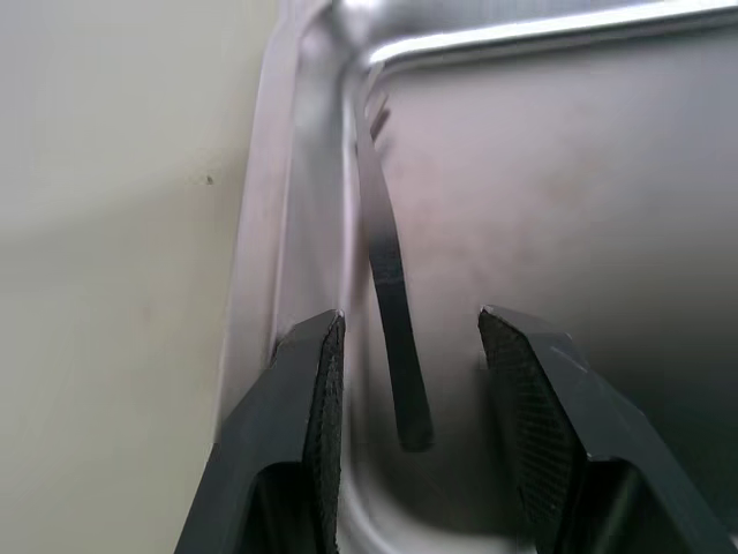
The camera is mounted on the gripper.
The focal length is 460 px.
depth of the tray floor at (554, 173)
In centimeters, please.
~12.7 cm
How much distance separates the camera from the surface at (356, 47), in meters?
~0.149 m
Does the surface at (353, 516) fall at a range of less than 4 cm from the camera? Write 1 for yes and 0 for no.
0
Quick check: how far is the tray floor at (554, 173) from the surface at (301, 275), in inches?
~3.0 in
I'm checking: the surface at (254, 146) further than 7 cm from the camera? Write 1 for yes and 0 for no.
1
